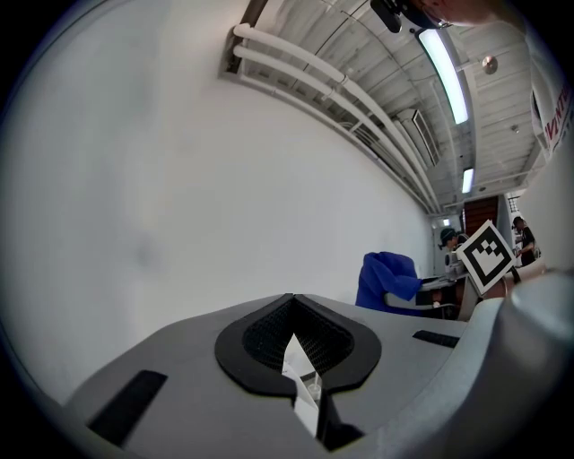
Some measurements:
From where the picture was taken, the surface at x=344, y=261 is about 45.6 inches away.
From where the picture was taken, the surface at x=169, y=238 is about 22.7 inches away.
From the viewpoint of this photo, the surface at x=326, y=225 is 43.0 inches away.
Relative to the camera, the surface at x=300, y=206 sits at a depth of 39.0 inches.
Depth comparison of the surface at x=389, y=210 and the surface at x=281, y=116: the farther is the surface at x=389, y=210.
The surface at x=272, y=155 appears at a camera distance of 36.6 inches.
